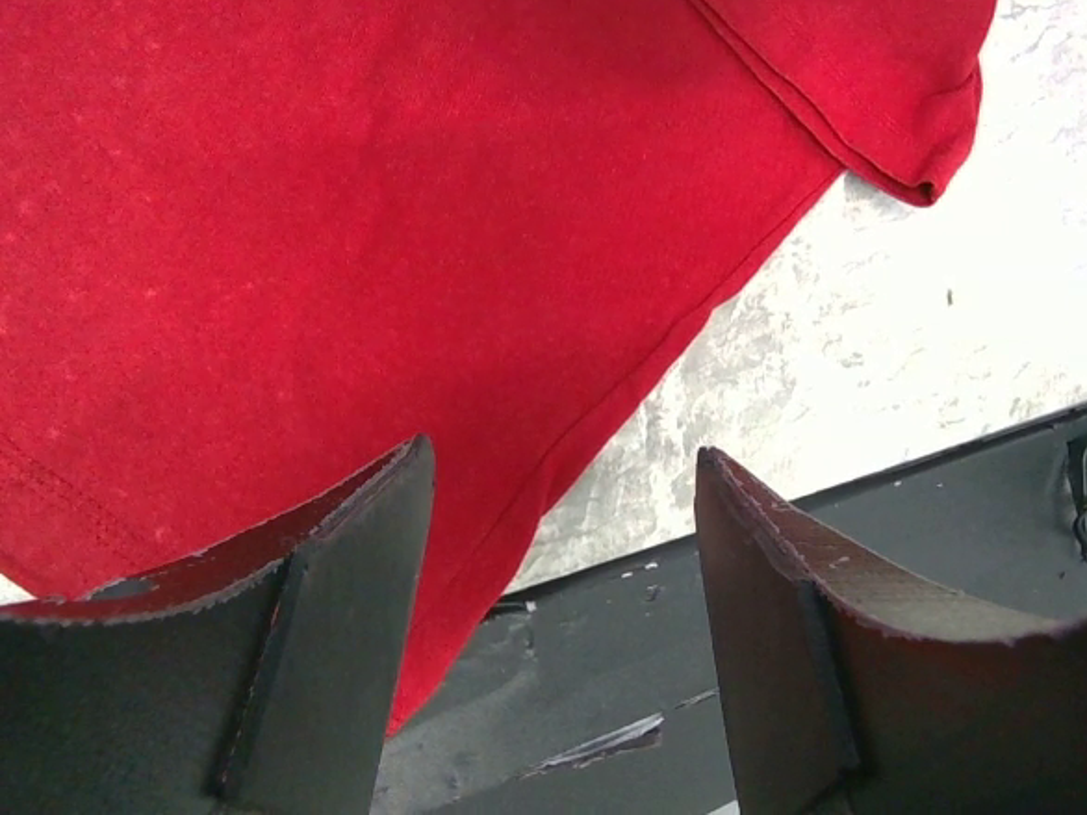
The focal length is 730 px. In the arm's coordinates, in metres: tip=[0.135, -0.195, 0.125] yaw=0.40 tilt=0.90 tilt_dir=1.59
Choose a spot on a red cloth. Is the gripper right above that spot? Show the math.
Red cloth: pixel (353, 188)
Spot straight below the gripper: (437, 403)
Error right in the picture ≈ -0.027 m
Error up in the picture ≈ 0.071 m
Picture right, in the arm's axes = (cos(yaw), sin(yaw)) = (cos(0.40), sin(0.40)) = (0.921, 0.389)
Picture up, in the arm's axes = (-sin(yaw), cos(yaw)) = (-0.389, 0.921)
Move = error right × picture right + error up × picture up = -0.027 × (0.921, 0.389) + 0.071 × (-0.389, 0.921) = (-0.052, 0.055) m
Target = tip + move = (0.135, -0.195) + (-0.052, 0.055) = (0.083, -0.140) m
Distance to move = √((-0.052)² + 0.055²) = 0.076 m
Lined up (within 0.02 m)? 0.076 ≥ 0.02, so no
